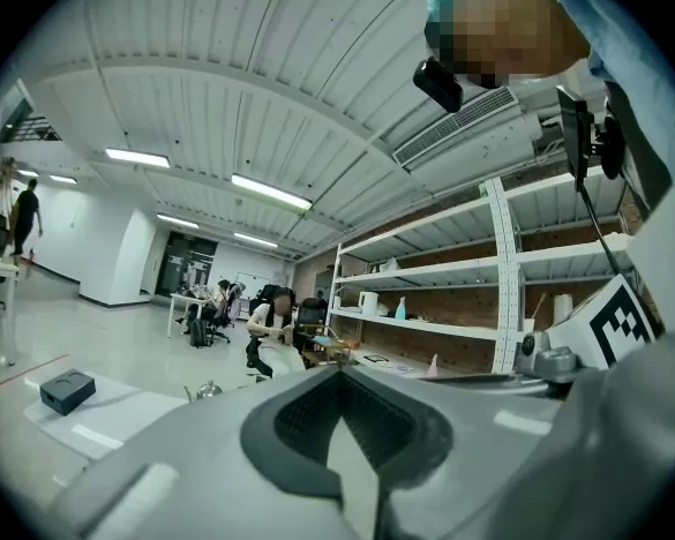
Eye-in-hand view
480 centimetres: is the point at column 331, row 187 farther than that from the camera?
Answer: no
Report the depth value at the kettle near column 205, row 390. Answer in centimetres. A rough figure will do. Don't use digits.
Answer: forty-nine centimetres
